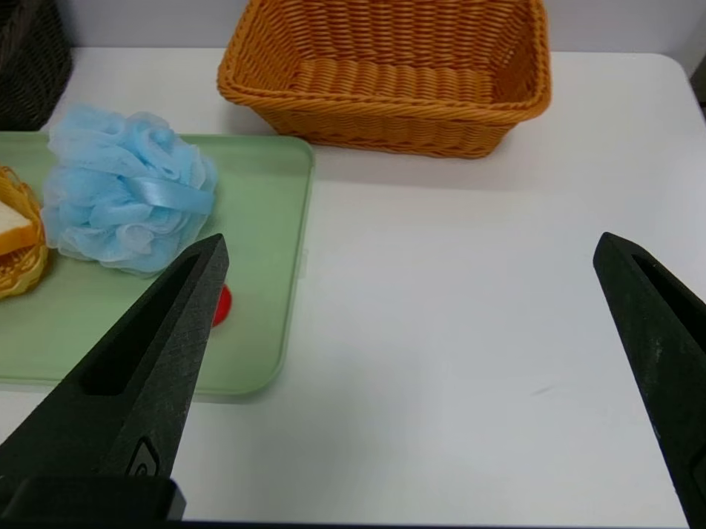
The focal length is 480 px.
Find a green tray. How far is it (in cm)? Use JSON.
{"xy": [16, 339], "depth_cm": 39.5}
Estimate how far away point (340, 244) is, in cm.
43.4
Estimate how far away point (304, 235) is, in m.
0.44
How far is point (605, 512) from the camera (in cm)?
31.7
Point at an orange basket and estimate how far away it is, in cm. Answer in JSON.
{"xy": [411, 76], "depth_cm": 53.2}
